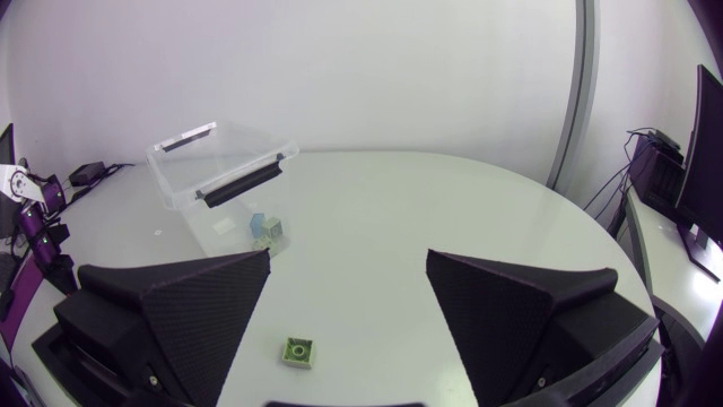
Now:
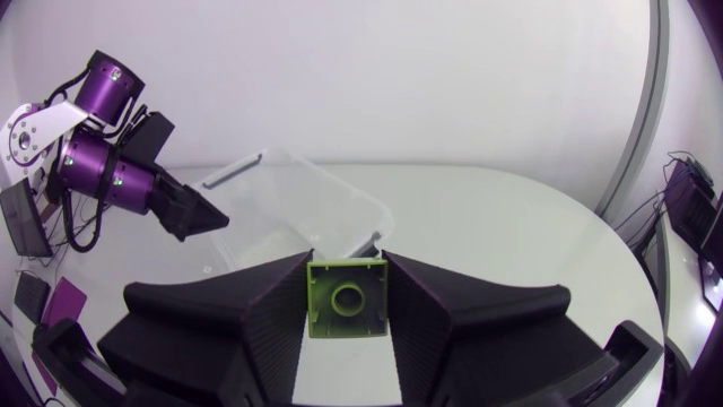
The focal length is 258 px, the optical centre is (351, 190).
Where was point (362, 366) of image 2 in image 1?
[278, 303]
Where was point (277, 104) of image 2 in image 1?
[234, 97]
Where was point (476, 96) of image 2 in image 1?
[410, 81]
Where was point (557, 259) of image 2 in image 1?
[499, 216]
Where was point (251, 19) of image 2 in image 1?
[216, 24]
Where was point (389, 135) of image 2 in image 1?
[331, 121]
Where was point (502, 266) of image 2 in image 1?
[434, 220]
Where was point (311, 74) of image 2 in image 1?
[263, 69]
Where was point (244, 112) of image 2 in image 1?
[207, 106]
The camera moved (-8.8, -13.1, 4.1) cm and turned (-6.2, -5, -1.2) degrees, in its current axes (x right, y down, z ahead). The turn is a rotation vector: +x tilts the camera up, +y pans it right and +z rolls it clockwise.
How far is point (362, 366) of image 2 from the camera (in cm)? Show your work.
In image 1: (278, 303)
Lens distortion: too large to triangulate
Depth ≈ 30.0 cm
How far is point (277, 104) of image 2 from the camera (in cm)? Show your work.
In image 1: (234, 97)
Lens distortion: too large to triangulate
Depth ≈ 62.9 cm
